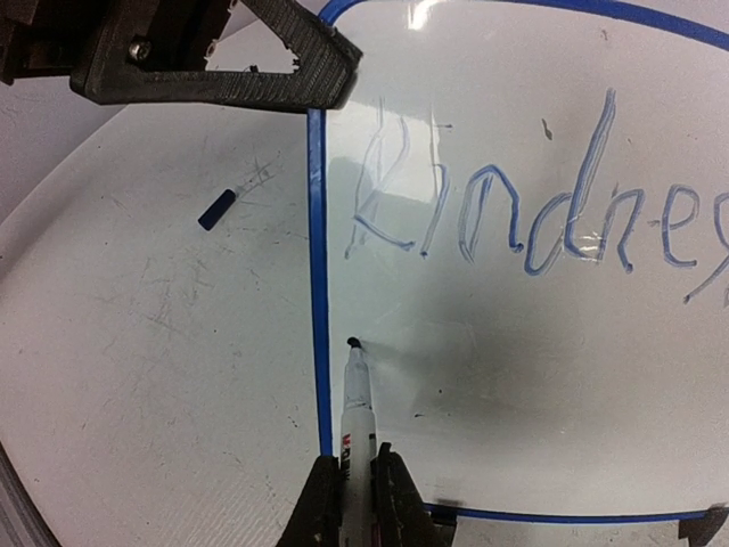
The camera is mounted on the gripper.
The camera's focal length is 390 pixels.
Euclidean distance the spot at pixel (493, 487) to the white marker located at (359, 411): 9 centimeters
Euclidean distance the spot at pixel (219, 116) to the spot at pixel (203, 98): 37 centimeters
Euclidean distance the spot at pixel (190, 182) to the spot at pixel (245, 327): 18 centimeters
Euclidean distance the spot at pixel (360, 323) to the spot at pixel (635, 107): 11 centimeters
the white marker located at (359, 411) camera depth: 11 centimeters
